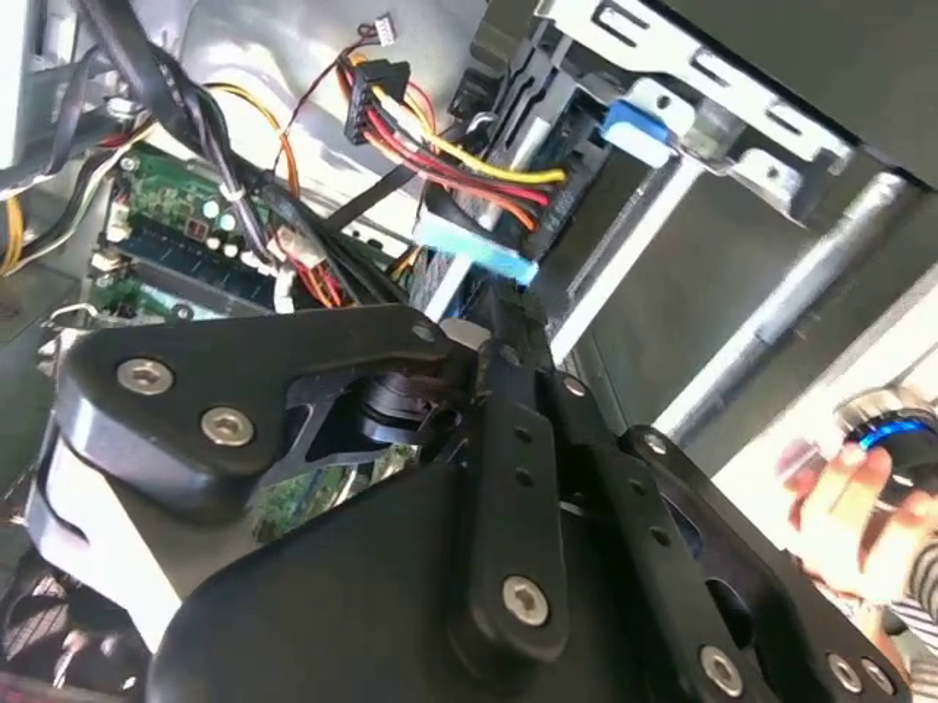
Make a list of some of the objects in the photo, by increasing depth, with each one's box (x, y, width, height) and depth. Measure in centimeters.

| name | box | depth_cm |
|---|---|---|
| black power connector | [344, 60, 66, 85] | 15.6 |
| multicolored wire bundle | [339, 54, 227, 177] | 15.9 |
| green circuit board | [120, 145, 151, 97] | 28.9 |
| green circuit board | [88, 271, 133, 53] | 32.0 |

